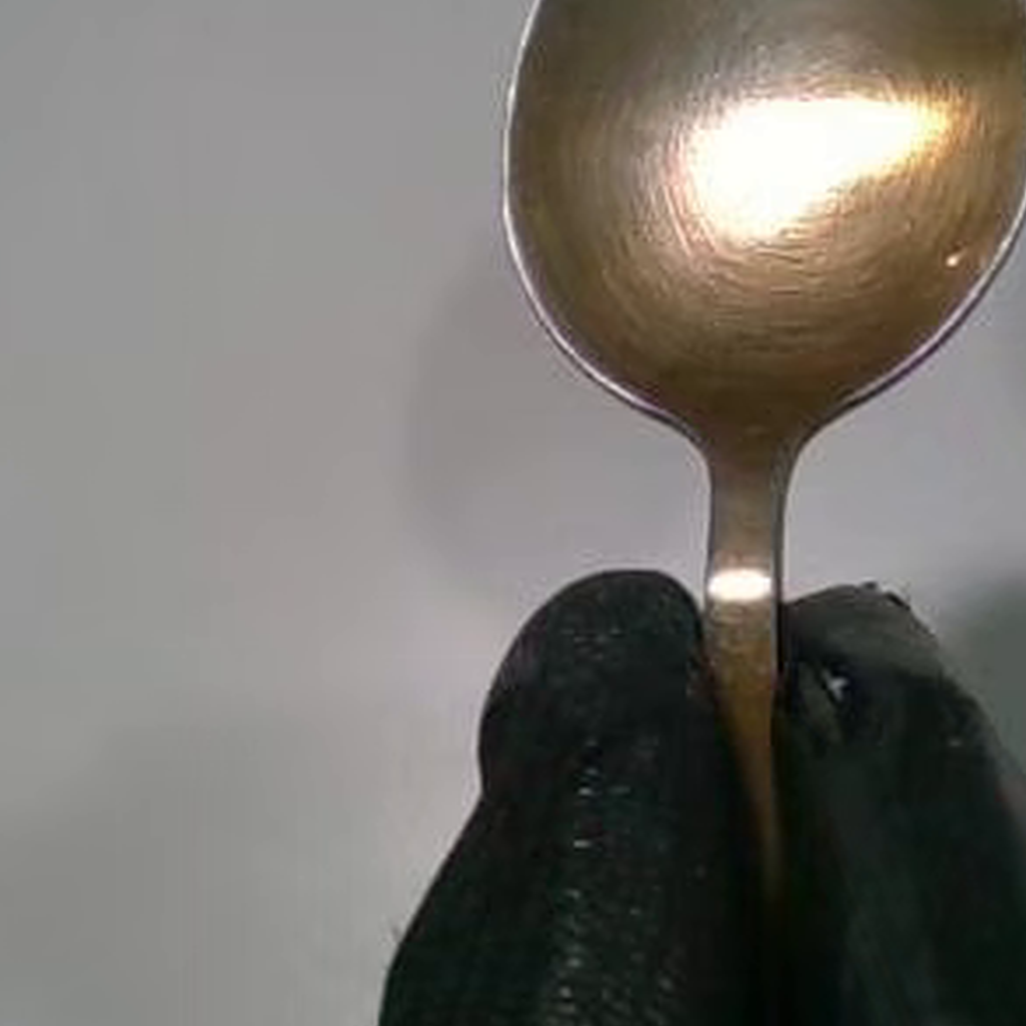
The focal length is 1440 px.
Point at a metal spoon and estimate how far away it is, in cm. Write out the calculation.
Pixel: (779, 103)
Edge pixels: (507, 219), (913, 364)
Apparent size = √((913 - 507)² + (364 - 219)²) = 431 px
Real size ≈ 3.6 cm
Distance from the camera = focal length · real size / apparent size = 1440 · 3.6 / 431 = 12.0 cm
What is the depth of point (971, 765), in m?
0.07
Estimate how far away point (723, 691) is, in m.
0.10
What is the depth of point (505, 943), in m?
0.07
